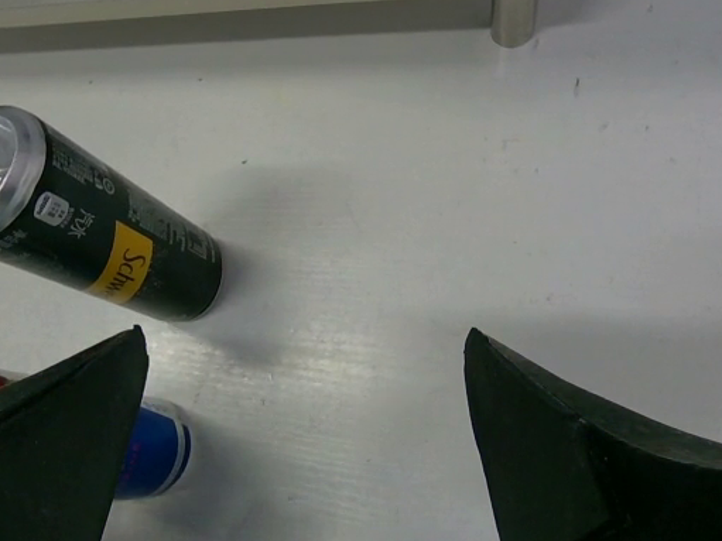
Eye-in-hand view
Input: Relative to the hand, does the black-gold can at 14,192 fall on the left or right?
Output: Relative to the gripper, the black-gold can at 14,192 is on the left.
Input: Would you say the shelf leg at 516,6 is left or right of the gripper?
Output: To bring the tool in line with the shelf leg at 516,6, nudge it right.
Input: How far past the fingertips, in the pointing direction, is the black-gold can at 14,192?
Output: Along the tool axis, the black-gold can at 14,192 sits beyond the tool tip by 6.1 cm.
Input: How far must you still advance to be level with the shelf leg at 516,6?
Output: The approach-axis offset between the TCP and the shelf leg at 516,6 is 21.4 cm.
